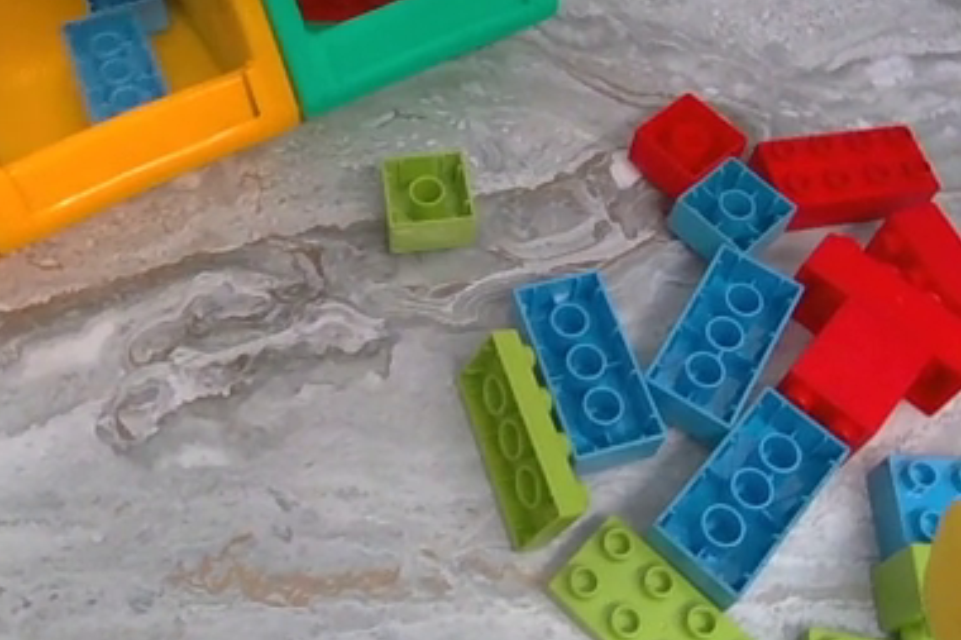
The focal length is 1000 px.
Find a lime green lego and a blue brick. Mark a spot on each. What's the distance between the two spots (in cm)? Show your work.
Lime green lego: at (653, 623), depth ≈ 29.5 cm
Blue brick: at (570, 320), depth ≈ 34.6 cm
Difference across the image ≈ 8.6 cm
Depth difference = 34.6 - 29.5 = 5.1 cm
Total distance = √(difference across the image² + depth difference²) = √(8.6² + 5.1²) = 10.0 cm
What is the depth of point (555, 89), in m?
0.429
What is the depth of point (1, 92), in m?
0.418
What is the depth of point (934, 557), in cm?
9.2
